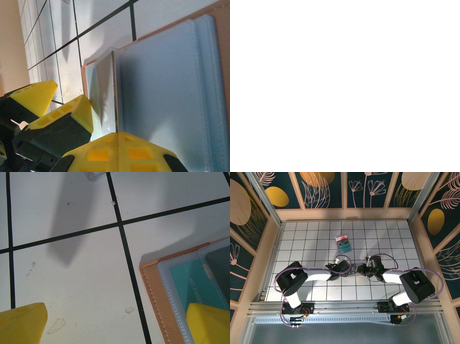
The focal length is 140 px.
Input: distance from fingertips to the teal credit card at 188,283? Use centimetres.
Output: approx. 5.5 cm
